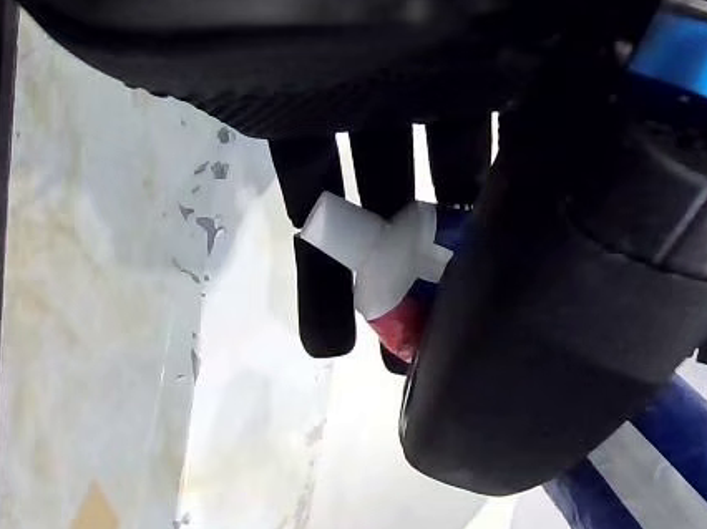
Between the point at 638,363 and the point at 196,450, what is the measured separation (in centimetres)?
17.2

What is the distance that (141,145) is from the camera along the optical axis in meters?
0.182

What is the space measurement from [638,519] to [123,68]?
4.16 inches

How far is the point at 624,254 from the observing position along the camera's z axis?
1.92 inches

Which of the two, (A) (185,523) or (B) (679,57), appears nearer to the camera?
(B) (679,57)

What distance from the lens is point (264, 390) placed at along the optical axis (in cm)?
21.3

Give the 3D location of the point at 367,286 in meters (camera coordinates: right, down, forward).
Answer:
(0.003, 0.005, 0.103)

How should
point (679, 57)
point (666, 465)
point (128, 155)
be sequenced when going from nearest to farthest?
point (679, 57) < point (666, 465) < point (128, 155)

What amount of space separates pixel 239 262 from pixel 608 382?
15.3 cm

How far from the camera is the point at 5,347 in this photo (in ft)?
0.756

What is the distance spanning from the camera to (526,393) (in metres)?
0.064

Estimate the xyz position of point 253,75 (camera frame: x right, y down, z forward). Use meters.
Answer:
(-0.012, -0.023, 0.066)

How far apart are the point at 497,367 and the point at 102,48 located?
6.0 cm

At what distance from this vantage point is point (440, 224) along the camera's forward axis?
10.2 centimetres

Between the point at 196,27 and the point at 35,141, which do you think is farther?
the point at 35,141

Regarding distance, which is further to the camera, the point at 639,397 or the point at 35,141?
the point at 35,141

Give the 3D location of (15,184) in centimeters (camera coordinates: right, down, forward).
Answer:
(-12.5, -3.0, 21.3)

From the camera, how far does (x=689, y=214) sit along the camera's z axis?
0.149ft

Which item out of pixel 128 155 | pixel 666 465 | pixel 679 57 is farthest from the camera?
pixel 128 155

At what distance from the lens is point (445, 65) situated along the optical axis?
66mm

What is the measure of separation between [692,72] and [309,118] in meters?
0.053

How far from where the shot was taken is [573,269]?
51 millimetres

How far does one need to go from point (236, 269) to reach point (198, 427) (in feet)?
0.190
